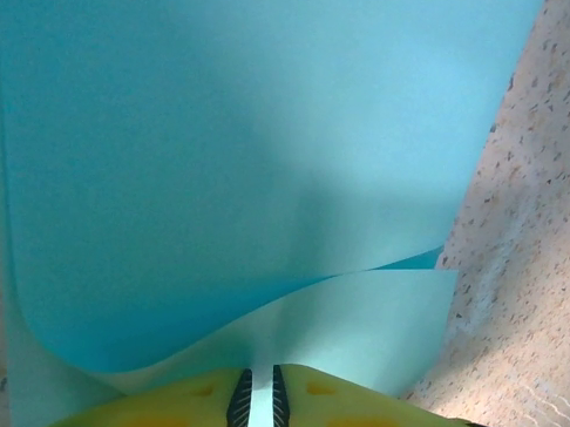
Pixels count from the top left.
Input: The spot at pixel x=448, y=371 is how far from the camera?
A: 7.9 cm
B: 16.1 cm
C: 3.9 cm
D: 32.9 cm
Output: B
Input: How far is the spot at pixel x=419, y=370 from where the picture was taken?
A: 5.3 cm
B: 8.8 cm
C: 14.4 cm
Output: C
Input: Taking depth into account, what's the distance between the spot at pixel x=524, y=180 and the spot at pixel x=404, y=114?
A: 12.6 cm
B: 6.3 cm
Output: B
Input: From the spot at pixel x=201, y=243, how far is the spot at pixel x=448, y=371?
A: 1.6 cm
B: 12.4 cm
C: 6.3 cm
D: 3.2 cm
Output: B
